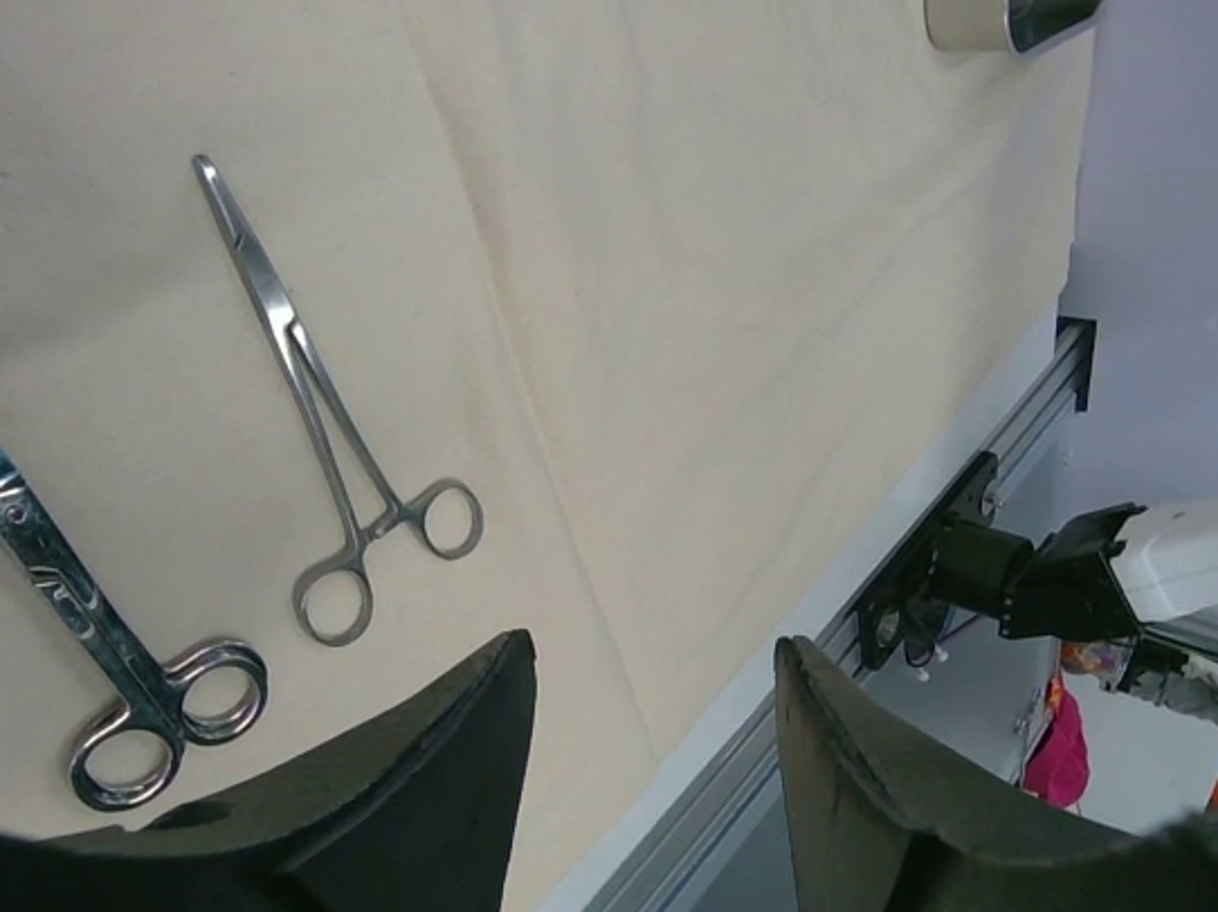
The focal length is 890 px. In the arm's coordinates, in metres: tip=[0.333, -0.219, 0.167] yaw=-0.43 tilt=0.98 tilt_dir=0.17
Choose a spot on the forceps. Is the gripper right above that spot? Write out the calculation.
Forceps: at (333, 427)
Spot straight below the gripper: (244, 473)
Error right in the image ≈ 0.028 m
Error up in the image ≈ 0.008 m
Image right, in the arm's axes = (cos(yaw), sin(yaw)) = (cos(-0.43), sin(-0.43)) = (0.909, -0.417)
Image up, in the arm's axes = (-sin(yaw), cos(yaw)) = (0.417, 0.909)
Move = error right * image right + error up * image up = 0.028 * (0.909, -0.417) + 0.008 * (0.417, 0.909) = (0.029, -0.004) m
Goal = tip + move = (0.333, -0.219) + (0.029, -0.004) = (0.362, -0.223) m
Distance to move = sqrt(0.029^2 + (-0.004)^2) = 0.029 m
Lined up (within 0.02 m)? 0.029 >= 0.02, so no
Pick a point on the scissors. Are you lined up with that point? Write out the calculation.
Scissors: at (115, 672)
Spot straight below the gripper: (244, 473)
Error right in the image ≈ -0.043 m
Error up in the image ≈ -0.042 m
Image right, in the arm's axes = (cos(yaw), sin(yaw)) = (cos(-0.43), sin(-0.43)) = (0.909, -0.417)
Image up, in the arm's axes = (-sin(yaw), cos(yaw)) = (0.417, 0.909)
Move = error right * image right + error up * image up = -0.043 * (0.909, -0.417) + (-0.042) * (0.417, 0.909) = (-0.057, -0.020) m
Goal = tip + move = (0.333, -0.219) + (-0.057, -0.020) = (0.276, -0.239) m
Distance to move = sqrt((-0.057)^2 + (-0.020)^2) = 0.060 m
Lined up (within 0.02 m)? 0.060 >= 0.02, so no
